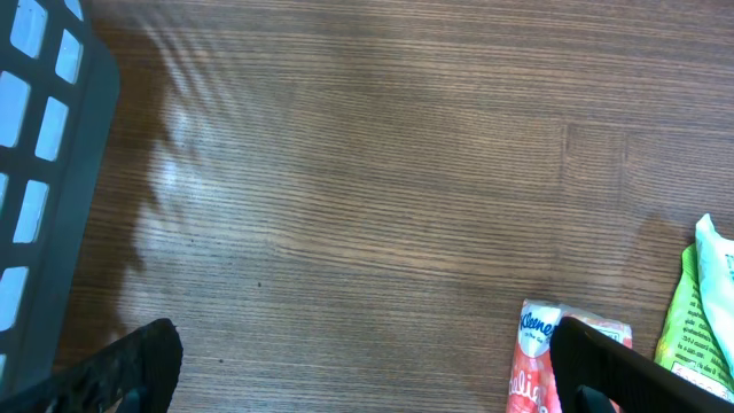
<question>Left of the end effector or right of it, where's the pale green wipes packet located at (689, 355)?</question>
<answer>right</answer>
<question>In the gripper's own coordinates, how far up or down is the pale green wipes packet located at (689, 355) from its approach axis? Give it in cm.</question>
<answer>8.1 cm down</answer>
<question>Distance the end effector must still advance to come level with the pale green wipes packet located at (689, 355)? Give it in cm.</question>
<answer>6.8 cm</answer>
